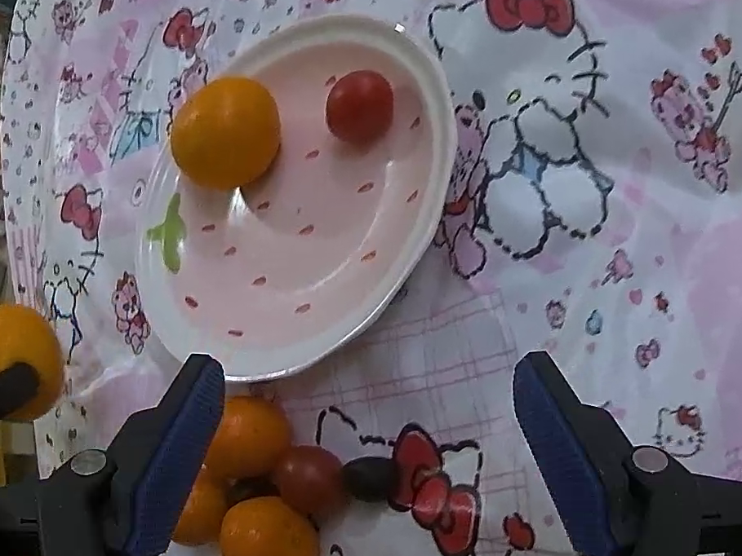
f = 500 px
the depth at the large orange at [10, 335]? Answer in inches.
The large orange at [10, 335] sits about 7.7 inches away.

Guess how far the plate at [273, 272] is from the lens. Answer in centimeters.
Looks like 25.3 centimeters.

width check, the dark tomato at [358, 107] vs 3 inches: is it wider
no

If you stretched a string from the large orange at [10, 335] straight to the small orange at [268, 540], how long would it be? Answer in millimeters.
My estimate is 154 millimeters.

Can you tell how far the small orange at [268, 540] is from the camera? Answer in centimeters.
Maybe 17.1 centimeters.

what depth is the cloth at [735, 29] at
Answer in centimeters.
The camera is 15.9 centimeters from the cloth at [735, 29].

